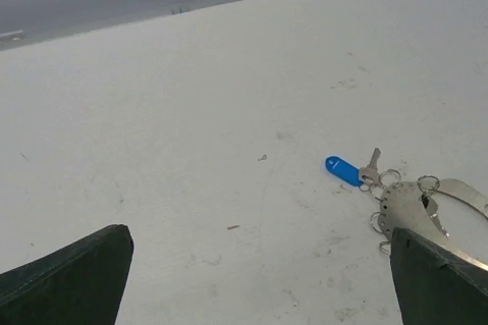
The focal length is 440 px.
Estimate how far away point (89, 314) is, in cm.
11.6
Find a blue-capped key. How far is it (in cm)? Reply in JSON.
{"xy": [338, 166], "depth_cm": 48.9}
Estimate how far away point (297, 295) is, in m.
0.416
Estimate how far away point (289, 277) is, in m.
0.425
